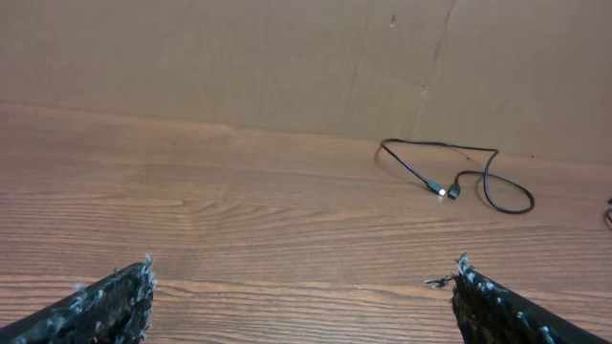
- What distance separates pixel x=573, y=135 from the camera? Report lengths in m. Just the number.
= 0.686
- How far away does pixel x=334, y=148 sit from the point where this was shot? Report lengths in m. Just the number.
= 0.584
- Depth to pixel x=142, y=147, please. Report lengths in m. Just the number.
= 0.486
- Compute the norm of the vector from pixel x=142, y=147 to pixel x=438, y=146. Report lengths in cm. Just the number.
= 57.3
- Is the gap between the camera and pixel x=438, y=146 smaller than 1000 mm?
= yes
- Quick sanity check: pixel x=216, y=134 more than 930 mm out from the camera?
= no
